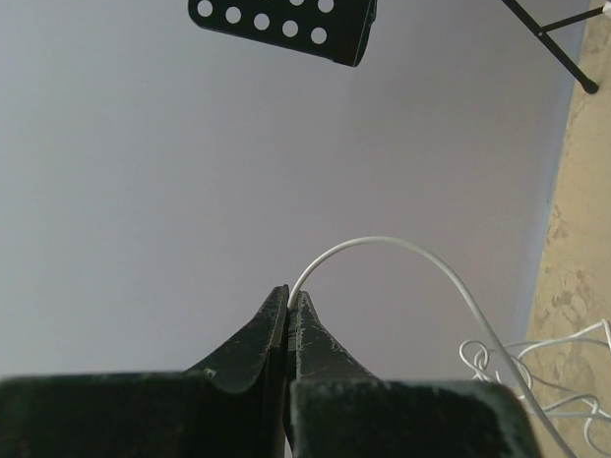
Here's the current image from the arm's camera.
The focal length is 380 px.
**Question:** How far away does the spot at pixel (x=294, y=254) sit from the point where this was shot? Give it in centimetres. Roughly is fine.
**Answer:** 75

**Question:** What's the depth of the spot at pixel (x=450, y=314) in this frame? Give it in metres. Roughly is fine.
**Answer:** 0.76

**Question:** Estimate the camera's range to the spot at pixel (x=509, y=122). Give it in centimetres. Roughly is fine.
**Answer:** 76

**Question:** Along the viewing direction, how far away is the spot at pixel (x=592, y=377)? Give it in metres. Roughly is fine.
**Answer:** 0.55

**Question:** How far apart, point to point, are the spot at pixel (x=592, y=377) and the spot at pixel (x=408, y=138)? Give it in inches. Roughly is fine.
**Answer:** 20

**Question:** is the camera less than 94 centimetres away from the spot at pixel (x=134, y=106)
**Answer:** Yes

